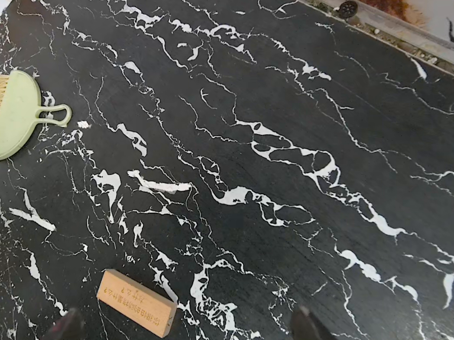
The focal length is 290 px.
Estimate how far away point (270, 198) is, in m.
0.254
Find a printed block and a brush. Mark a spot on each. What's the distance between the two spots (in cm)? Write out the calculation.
Printed block: at (137, 303), depth ≈ 26.1 cm
Brush: at (11, 116), depth ≈ 38.8 cm
Offset across the image ≈ 25.8 cm
Depth offset = 38.8 - 26.1 = 12.7 cm
Distance = sqrt(offset across the image^2 + depth offset^2) = sqrt(25.8^2 + 12.7^2) = 28.8 cm
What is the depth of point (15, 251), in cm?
34.6
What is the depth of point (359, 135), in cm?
23.9
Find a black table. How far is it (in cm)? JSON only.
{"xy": [326, 120], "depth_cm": 25.1}
